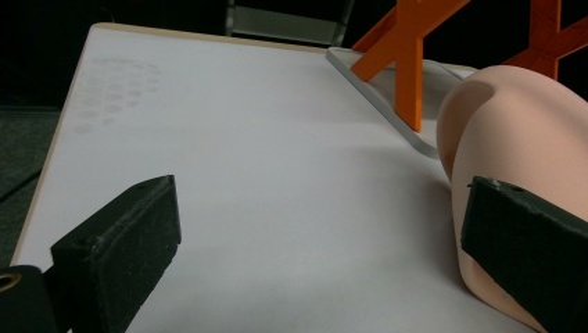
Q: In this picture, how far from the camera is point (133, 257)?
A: 6.8 centimetres.
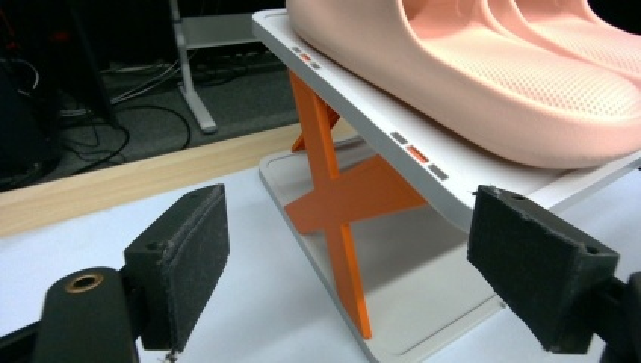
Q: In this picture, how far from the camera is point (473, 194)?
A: 13.2 centimetres.
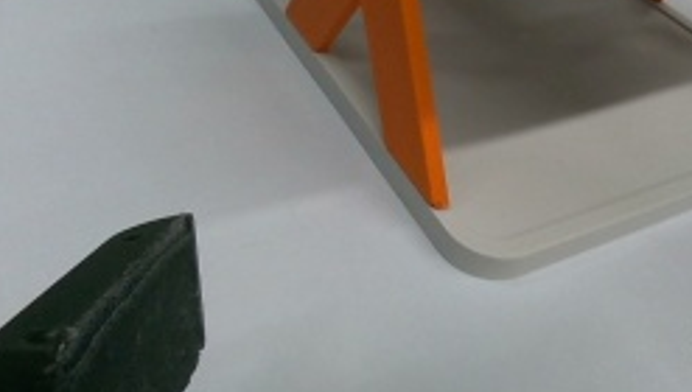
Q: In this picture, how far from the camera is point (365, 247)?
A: 21.9 centimetres.
